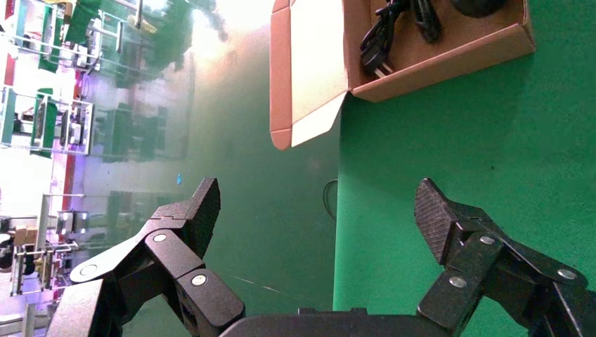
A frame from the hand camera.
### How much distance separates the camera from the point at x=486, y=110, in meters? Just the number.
0.308

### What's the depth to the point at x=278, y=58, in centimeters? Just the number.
59.5

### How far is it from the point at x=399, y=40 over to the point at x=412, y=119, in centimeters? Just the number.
10.6

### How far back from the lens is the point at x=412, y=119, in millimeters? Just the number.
365

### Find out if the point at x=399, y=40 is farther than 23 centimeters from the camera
Yes

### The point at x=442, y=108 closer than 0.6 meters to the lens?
Yes

